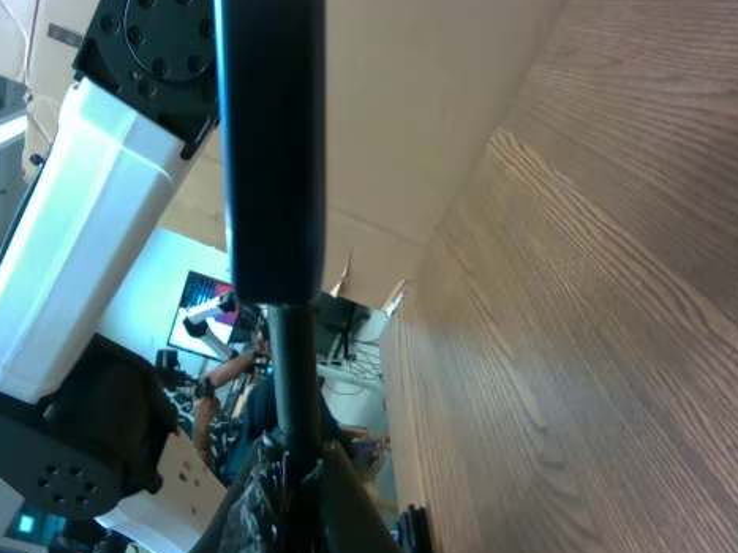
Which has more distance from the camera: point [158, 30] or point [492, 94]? point [492, 94]
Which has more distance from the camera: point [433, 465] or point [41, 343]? point [433, 465]
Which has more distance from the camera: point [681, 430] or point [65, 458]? point [681, 430]
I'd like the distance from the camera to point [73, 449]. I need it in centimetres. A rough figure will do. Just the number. 26
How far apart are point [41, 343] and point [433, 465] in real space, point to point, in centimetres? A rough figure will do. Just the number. 46
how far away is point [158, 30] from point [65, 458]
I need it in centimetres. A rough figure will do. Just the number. 22
